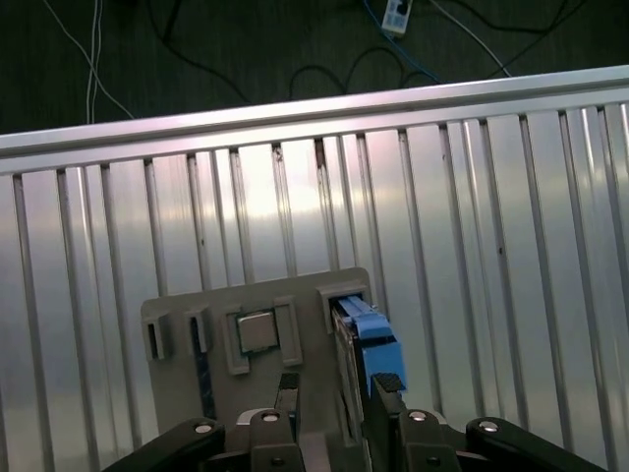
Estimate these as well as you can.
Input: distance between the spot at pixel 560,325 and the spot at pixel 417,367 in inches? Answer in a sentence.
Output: It comes to 5.7 inches.
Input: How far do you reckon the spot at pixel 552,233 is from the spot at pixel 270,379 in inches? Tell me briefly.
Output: approx 11.8 inches
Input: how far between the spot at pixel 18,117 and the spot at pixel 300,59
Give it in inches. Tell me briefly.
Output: Roughly 35.3 inches in a straight line.
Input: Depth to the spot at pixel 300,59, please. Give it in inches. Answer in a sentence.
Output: The spot at pixel 300,59 sits about 47.8 inches away.
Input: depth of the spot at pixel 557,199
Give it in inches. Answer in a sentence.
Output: It's roughly 14.8 inches from the lens.
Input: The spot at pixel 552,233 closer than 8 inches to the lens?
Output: No.
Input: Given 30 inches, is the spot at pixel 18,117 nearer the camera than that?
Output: No.
